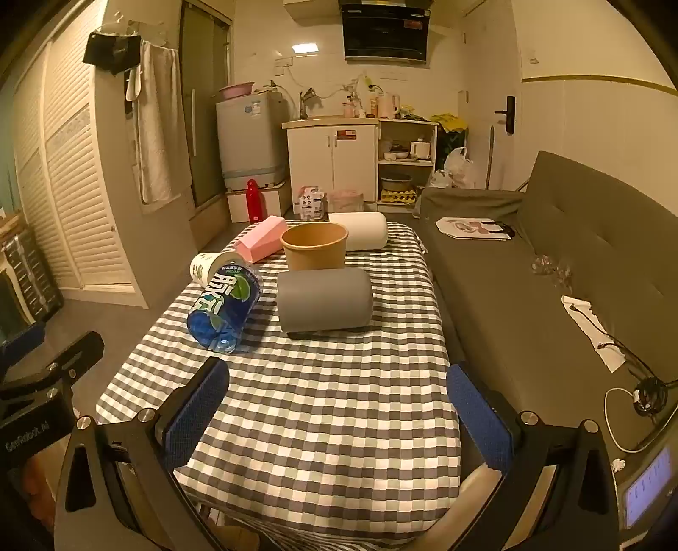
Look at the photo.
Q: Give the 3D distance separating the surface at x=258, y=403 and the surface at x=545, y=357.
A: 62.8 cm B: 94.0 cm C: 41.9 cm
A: A
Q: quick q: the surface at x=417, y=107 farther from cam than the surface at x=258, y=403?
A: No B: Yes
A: B
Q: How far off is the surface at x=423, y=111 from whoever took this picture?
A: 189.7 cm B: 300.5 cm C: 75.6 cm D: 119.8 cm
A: A
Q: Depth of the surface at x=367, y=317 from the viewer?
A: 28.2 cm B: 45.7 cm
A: A
